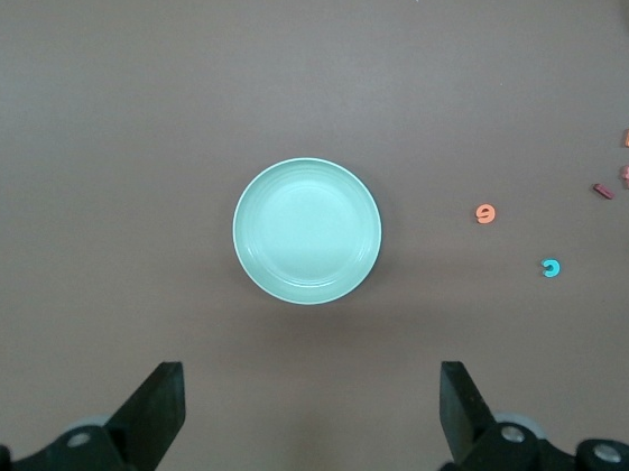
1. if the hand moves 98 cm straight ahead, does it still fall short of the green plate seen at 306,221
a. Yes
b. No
b.
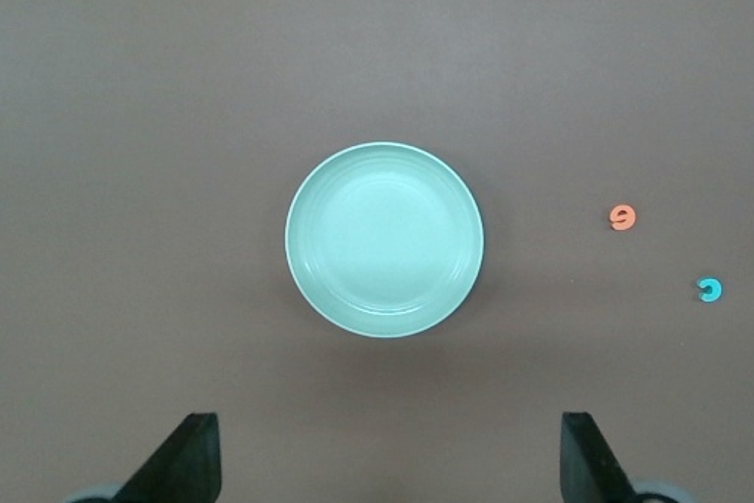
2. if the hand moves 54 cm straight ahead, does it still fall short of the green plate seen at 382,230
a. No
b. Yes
a.
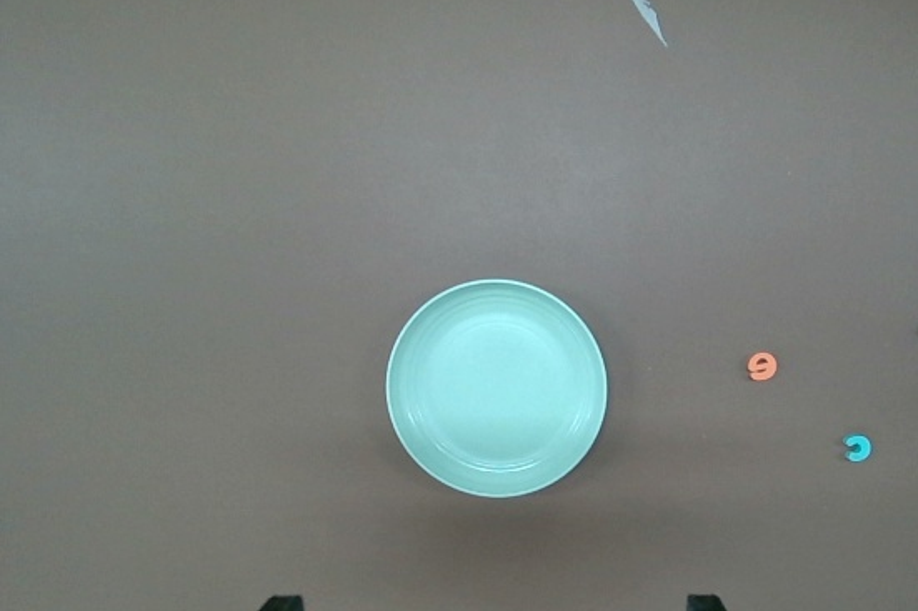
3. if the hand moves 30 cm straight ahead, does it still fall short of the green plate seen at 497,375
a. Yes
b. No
a.
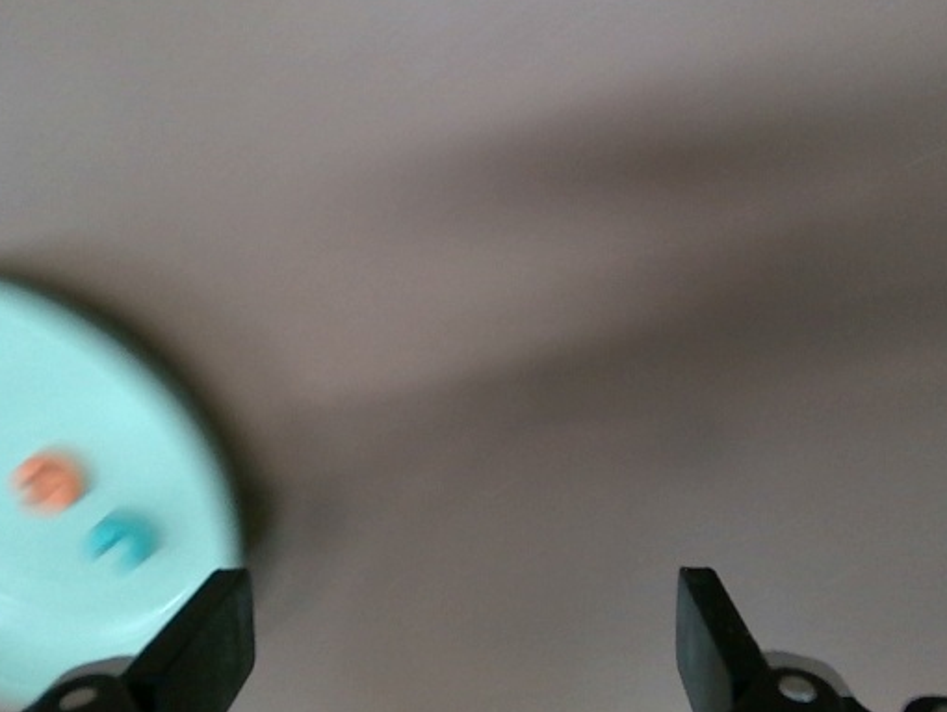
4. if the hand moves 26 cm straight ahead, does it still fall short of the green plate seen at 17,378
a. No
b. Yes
a.
